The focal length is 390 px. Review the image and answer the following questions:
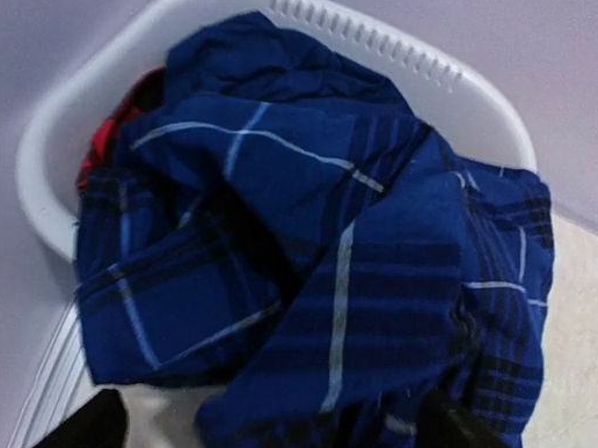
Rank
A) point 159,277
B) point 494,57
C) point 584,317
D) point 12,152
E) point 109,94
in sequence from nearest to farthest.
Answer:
point 159,277, point 12,152, point 109,94, point 494,57, point 584,317

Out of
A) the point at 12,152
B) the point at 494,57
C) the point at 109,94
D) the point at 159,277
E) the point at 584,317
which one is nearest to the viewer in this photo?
the point at 159,277

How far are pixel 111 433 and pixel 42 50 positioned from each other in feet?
0.738

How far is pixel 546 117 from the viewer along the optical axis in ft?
1.239

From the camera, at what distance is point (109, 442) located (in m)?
0.082

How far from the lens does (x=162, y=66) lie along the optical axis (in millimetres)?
311

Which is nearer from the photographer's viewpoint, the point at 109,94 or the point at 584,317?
the point at 109,94

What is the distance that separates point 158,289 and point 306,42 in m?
0.260

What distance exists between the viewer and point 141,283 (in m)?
0.160

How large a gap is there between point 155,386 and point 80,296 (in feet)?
0.178

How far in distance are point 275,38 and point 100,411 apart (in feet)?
1.052

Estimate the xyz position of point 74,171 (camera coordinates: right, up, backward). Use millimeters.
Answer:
(-162, 37, -252)

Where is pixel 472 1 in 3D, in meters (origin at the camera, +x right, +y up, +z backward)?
(0.163, 0.201, -0.300)

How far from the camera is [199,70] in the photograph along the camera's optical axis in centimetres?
31.2

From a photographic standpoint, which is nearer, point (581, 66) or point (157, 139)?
point (157, 139)

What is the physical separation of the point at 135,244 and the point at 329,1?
0.890 feet

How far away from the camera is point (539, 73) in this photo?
13.25 inches

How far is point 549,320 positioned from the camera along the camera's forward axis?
388mm

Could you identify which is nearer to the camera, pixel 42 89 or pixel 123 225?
pixel 123 225

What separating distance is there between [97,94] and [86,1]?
70mm

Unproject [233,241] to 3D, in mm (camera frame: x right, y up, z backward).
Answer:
(-29, -8, -174)

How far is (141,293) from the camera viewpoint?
6.25 inches

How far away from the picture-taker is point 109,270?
6.39 inches
